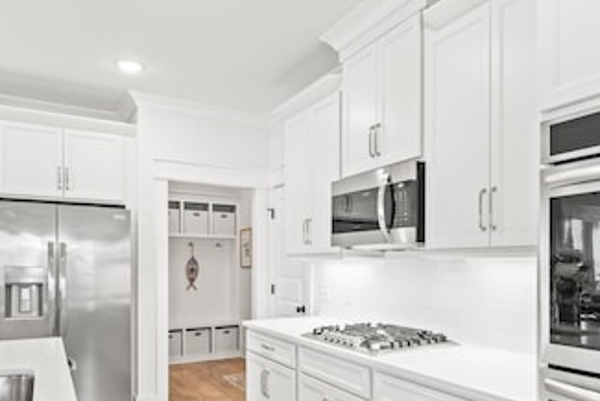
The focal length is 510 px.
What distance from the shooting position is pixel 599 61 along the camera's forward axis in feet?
4.37

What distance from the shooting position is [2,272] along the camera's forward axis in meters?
4.05

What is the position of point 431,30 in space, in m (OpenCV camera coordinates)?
(0.65, -0.81, 2.52)

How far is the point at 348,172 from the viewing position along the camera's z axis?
10.3 ft

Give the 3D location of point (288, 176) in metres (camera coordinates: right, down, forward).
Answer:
(-0.06, -0.17, 3.98)

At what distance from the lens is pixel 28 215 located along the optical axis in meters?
4.16

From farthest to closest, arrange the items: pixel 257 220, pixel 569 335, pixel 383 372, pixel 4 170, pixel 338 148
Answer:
pixel 257 220 → pixel 4 170 → pixel 338 148 → pixel 383 372 → pixel 569 335

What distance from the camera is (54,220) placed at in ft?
13.8

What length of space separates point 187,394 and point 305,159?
2924 mm

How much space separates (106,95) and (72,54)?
0.92 metres

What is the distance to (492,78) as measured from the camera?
2128mm

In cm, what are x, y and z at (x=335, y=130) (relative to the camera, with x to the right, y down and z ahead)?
(25, -44, 339)

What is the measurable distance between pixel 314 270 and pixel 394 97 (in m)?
1.96

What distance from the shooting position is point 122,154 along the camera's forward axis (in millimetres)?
4694

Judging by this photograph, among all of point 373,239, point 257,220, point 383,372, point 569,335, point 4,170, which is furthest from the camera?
point 257,220

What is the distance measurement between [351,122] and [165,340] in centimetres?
273

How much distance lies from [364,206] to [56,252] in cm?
262

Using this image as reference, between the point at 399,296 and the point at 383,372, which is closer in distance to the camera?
the point at 383,372

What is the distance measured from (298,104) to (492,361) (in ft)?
7.62

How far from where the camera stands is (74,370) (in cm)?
413

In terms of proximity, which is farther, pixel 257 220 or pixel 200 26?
pixel 257 220

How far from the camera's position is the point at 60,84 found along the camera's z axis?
4523 millimetres

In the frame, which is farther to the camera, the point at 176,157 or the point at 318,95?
the point at 176,157
